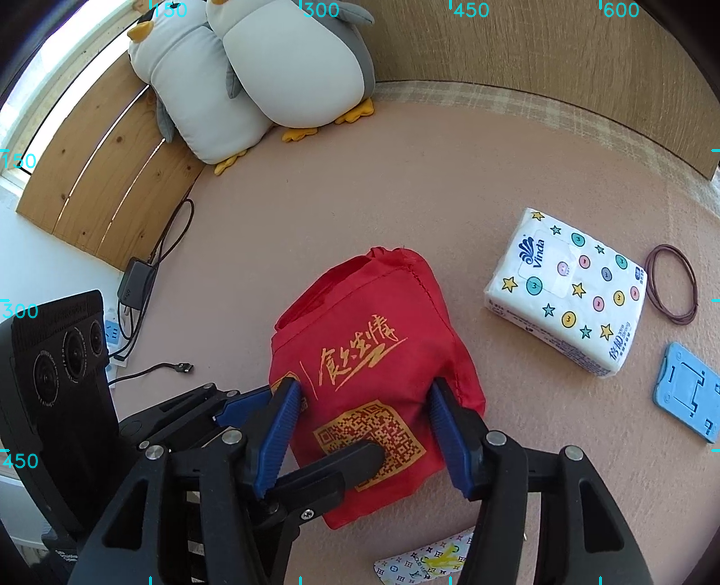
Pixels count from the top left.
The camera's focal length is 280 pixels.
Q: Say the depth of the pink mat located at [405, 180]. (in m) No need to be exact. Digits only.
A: 0.18
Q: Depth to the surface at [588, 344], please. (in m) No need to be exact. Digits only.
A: 0.09
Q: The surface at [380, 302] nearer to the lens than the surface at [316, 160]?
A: yes
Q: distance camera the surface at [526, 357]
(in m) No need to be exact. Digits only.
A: 0.12
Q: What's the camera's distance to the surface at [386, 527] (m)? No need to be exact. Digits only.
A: 0.12
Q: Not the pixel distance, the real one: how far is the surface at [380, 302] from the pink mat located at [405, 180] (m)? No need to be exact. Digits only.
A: 0.11
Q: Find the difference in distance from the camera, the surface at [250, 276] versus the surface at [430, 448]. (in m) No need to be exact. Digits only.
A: 0.11
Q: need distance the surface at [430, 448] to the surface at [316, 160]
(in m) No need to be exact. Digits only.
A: 0.24
